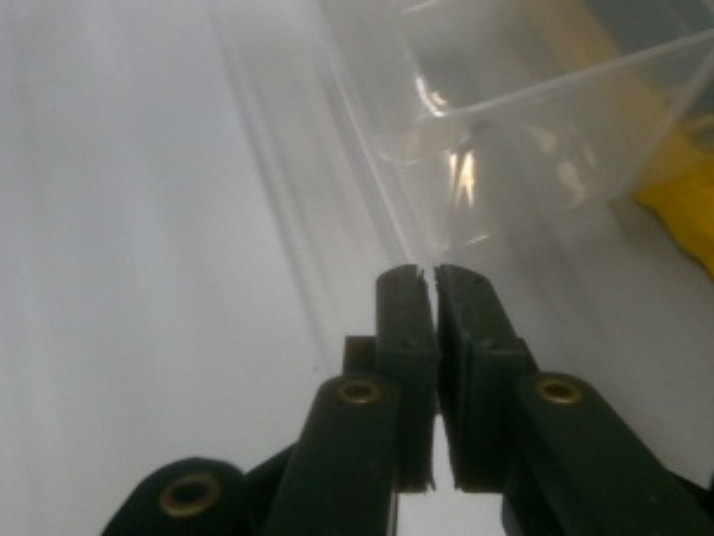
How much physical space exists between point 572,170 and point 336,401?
0.359 ft

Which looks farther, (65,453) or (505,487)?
(65,453)

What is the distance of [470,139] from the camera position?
0.354 ft

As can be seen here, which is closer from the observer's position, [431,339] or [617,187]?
[431,339]

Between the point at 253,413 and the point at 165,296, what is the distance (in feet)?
0.185

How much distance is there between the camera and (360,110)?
0.738ft

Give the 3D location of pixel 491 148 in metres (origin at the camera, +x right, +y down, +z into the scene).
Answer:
(0.030, -0.027, 0.116)

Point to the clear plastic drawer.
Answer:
(541, 117)

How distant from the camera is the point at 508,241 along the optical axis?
0.199 metres

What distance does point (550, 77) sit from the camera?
0.225 metres

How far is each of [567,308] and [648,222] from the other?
5.2cm

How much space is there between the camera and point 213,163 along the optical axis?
8.62 inches

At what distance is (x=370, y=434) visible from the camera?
62 millimetres

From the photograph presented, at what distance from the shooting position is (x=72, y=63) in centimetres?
24.2

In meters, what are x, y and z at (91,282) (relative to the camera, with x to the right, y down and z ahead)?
(-0.101, 0.005, 0.201)

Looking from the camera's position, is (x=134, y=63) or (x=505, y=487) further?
(x=134, y=63)

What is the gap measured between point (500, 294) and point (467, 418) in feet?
0.396

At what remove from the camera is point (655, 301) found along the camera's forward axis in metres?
0.187
